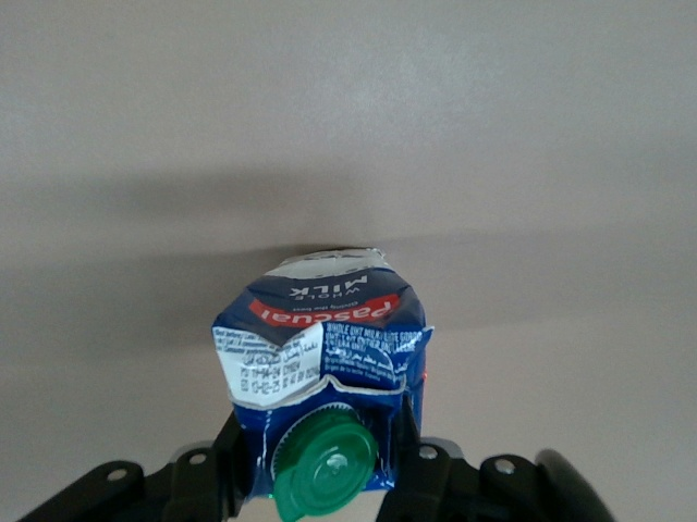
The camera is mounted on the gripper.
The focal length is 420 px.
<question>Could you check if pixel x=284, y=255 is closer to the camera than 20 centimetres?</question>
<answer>Nope.</answer>
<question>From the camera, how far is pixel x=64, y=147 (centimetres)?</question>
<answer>Around 28.0 centimetres.</answer>
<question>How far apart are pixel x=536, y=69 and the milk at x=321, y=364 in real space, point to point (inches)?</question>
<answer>Around 10.6 inches.</answer>
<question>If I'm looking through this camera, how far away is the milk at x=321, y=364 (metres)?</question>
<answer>Around 0.130 metres.</answer>
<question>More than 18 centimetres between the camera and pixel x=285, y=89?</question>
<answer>Yep.</answer>
